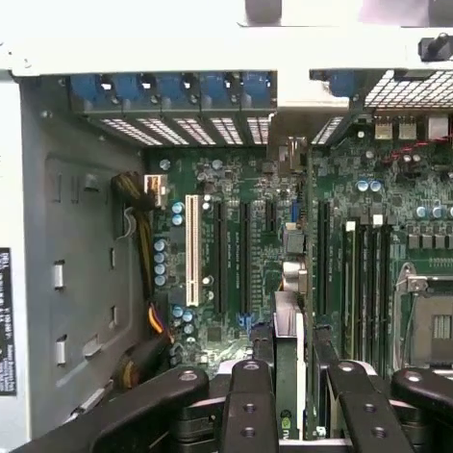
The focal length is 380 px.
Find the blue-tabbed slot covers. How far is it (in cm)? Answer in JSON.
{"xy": [169, 88], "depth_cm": 18.0}
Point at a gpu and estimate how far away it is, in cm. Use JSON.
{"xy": [289, 313], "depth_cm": 14.5}
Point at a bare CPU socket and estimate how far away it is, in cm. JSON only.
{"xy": [440, 323], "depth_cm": 29.9}
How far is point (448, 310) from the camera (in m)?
0.30
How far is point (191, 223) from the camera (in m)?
0.29
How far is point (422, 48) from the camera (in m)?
0.15
